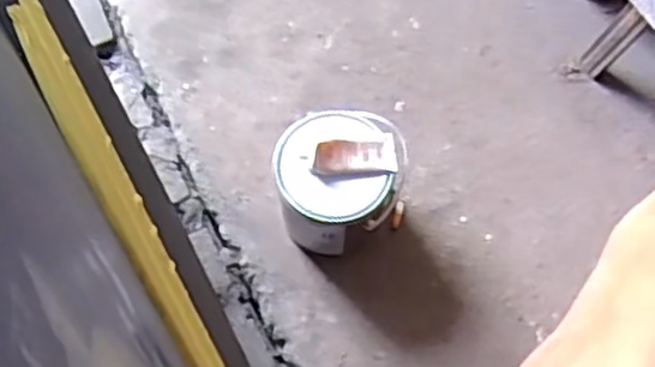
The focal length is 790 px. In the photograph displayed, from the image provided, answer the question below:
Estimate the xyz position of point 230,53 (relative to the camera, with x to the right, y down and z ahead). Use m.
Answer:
(-0.156, -0.211, 1.288)

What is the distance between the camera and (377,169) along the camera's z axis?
3.366 ft

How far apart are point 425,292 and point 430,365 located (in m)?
0.103

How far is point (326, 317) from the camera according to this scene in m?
1.120

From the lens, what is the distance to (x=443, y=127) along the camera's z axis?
1232mm

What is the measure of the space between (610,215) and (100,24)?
2.862ft

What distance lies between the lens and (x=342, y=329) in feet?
3.659

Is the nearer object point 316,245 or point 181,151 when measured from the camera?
point 316,245

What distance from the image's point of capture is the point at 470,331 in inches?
43.90

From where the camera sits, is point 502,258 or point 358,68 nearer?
point 502,258

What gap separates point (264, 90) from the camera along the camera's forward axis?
4.122ft

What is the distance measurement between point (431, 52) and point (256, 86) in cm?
28.9

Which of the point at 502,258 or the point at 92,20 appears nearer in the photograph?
the point at 502,258

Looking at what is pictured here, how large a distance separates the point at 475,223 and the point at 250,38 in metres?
0.474

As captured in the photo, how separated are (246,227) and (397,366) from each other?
0.297 m

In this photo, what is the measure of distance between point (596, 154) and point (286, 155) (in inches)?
19.81

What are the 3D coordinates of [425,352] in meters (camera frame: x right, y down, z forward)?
(0.136, 0.234, 1.106)

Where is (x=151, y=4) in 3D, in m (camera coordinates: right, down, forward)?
(-0.290, -0.296, 1.313)

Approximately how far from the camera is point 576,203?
1.180 m

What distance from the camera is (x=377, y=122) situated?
3.525 feet

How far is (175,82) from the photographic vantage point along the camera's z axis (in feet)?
4.175
